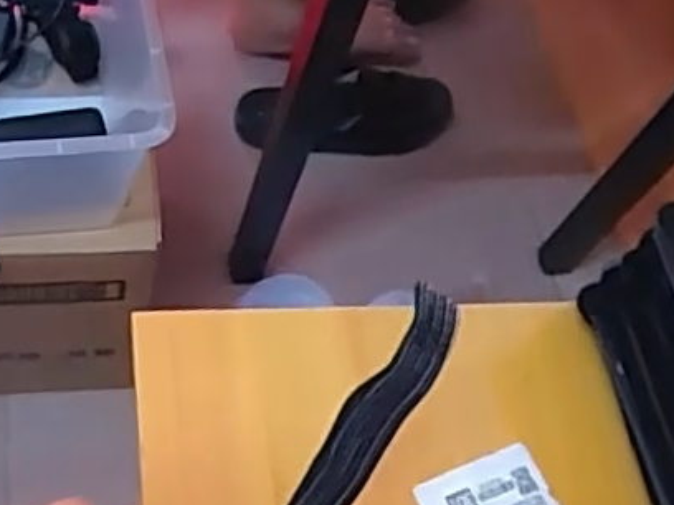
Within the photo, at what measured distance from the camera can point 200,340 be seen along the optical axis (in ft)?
1.521

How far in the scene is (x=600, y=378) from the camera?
0.497 m

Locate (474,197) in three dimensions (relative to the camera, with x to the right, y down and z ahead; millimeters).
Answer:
(160, -67, 1207)

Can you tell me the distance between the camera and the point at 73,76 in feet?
2.530

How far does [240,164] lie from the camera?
1.289 meters

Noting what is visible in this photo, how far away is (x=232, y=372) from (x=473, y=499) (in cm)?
12.4

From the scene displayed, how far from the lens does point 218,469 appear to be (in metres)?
0.487

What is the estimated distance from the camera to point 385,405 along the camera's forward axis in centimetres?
31.4

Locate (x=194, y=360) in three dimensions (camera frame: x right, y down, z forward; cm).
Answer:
(-6.9, 5.3, 46.7)

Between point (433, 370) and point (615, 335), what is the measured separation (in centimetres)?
17.6

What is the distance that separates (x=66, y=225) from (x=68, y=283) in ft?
0.203

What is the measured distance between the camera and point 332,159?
119.2 centimetres

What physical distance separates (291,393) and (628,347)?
0.509ft

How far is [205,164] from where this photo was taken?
1.296m

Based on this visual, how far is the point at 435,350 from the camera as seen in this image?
0.325 meters

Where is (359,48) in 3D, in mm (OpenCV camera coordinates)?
(24, -244, 1177)
